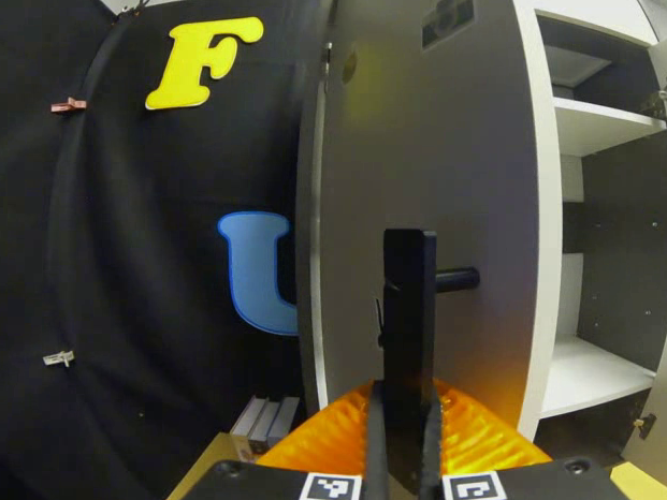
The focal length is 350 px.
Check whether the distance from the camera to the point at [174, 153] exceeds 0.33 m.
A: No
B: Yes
B
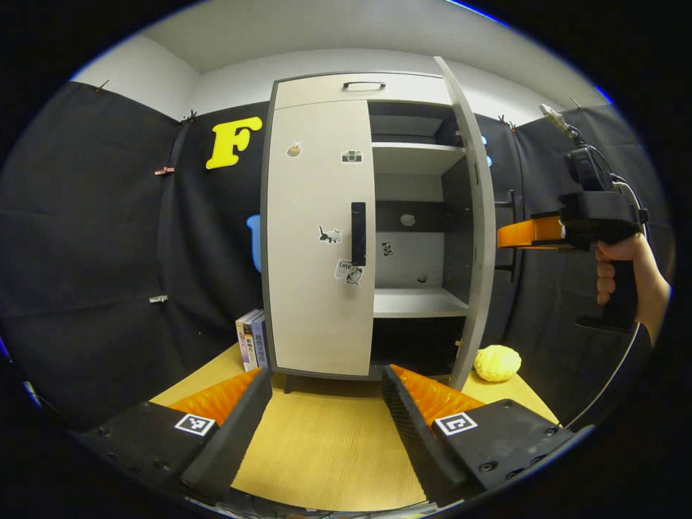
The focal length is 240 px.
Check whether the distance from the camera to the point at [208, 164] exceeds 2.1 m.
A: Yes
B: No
B
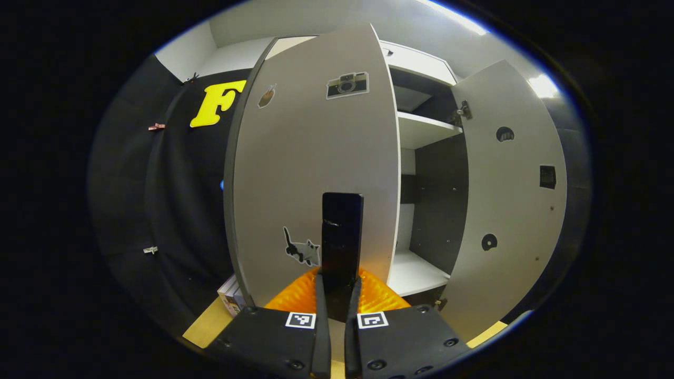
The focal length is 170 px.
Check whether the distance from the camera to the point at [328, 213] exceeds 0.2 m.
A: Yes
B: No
B
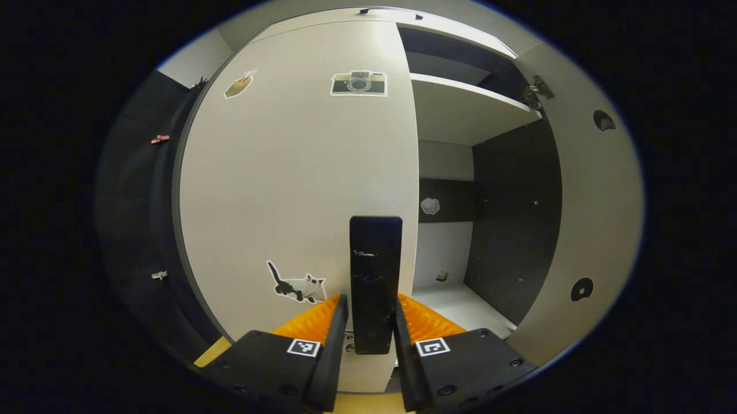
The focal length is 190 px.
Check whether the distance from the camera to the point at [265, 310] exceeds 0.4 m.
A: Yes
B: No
B
